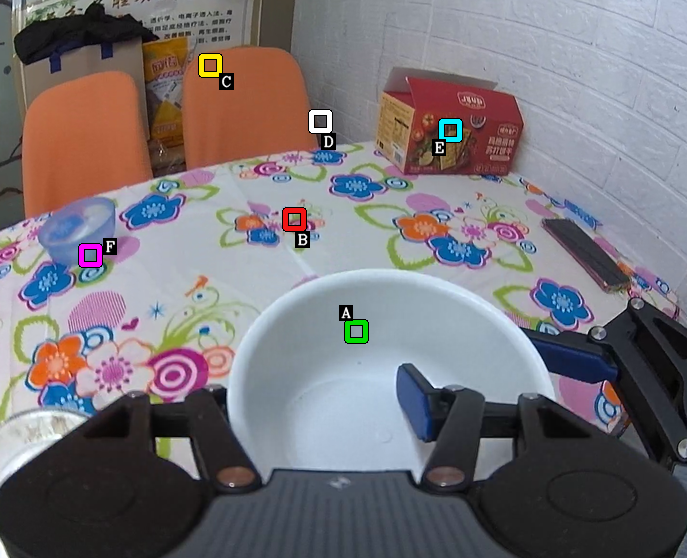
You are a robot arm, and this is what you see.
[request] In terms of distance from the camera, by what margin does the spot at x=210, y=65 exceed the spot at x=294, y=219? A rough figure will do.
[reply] 362 mm
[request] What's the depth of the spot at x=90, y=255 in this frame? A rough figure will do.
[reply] 305 mm
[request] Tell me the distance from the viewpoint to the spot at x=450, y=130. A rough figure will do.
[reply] 508 mm
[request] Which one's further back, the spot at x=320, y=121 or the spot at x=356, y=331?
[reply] the spot at x=320, y=121
